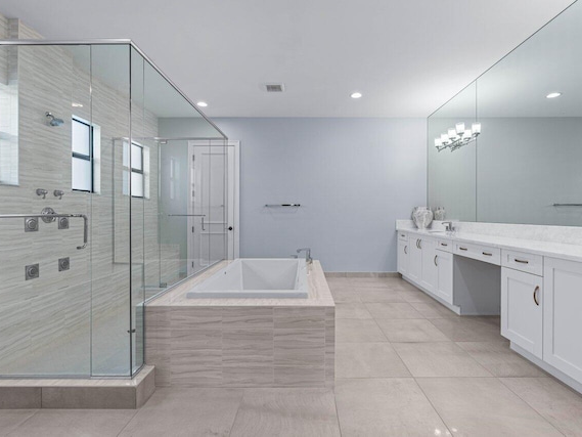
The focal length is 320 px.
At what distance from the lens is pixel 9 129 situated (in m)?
2.02

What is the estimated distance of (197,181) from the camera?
3.01m

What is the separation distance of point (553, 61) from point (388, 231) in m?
2.98

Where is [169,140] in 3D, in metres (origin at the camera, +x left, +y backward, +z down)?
(0.89, -2.41, -0.57)

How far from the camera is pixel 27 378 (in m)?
1.81

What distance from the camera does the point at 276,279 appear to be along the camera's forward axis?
3.61 m

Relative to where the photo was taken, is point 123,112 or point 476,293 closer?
point 123,112

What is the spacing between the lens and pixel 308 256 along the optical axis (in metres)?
3.47

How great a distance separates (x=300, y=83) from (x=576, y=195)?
9.46ft

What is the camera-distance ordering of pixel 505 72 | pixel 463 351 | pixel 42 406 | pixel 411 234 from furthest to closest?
pixel 411 234
pixel 505 72
pixel 463 351
pixel 42 406

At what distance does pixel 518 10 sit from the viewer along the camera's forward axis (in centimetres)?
241

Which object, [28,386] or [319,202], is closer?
[28,386]

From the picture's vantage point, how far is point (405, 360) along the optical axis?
89.4 inches

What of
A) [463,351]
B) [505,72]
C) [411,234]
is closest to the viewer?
[463,351]

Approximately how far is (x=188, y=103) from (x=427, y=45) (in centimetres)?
222

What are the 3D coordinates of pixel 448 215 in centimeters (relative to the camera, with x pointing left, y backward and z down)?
(-217, -436, -4)

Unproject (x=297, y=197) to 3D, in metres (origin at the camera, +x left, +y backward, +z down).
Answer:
(-0.10, -5.12, -0.34)

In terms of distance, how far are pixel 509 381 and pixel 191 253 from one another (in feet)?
8.22

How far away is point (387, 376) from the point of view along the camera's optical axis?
2.06 m

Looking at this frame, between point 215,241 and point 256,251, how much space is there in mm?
1754

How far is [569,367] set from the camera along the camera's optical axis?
69.8 inches

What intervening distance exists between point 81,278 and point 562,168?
3.52 meters

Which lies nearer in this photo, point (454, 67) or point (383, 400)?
point (383, 400)
